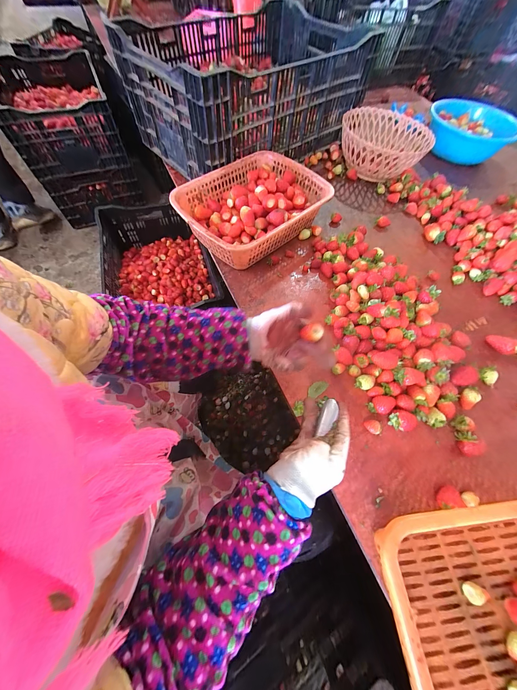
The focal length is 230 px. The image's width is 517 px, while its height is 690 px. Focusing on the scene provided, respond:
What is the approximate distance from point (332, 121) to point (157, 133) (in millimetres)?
529

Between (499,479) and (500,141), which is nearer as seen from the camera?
(499,479)

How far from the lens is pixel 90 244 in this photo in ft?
4.021

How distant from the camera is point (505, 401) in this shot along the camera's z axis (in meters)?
0.409

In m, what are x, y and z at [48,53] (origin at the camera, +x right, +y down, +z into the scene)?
(-1.037, -1.441, 1.133)

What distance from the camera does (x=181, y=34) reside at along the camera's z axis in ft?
2.150

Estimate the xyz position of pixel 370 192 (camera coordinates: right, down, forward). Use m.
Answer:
(0.335, -0.453, 0.684)

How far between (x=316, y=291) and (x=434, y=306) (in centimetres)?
23.6

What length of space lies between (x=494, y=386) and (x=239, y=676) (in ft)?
2.226

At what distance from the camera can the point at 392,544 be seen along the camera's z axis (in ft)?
0.799

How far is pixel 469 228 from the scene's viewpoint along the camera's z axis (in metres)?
0.557

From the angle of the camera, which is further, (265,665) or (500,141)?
(500,141)

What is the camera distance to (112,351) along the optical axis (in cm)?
30.4

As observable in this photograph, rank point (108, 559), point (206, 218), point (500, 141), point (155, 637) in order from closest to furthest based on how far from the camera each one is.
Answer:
point (108, 559), point (155, 637), point (206, 218), point (500, 141)

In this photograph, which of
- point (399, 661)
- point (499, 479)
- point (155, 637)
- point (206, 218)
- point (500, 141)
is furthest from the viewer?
point (500, 141)

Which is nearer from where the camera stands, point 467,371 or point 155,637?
point 155,637

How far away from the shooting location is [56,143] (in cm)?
92.8

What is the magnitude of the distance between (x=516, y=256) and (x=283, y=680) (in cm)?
89.6

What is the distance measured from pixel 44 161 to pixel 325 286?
1294 millimetres

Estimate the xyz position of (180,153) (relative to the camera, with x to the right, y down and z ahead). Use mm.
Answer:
(-212, -521, 624)

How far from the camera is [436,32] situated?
0.993 metres

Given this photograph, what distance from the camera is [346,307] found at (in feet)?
1.514

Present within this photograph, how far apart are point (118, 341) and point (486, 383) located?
0.618m
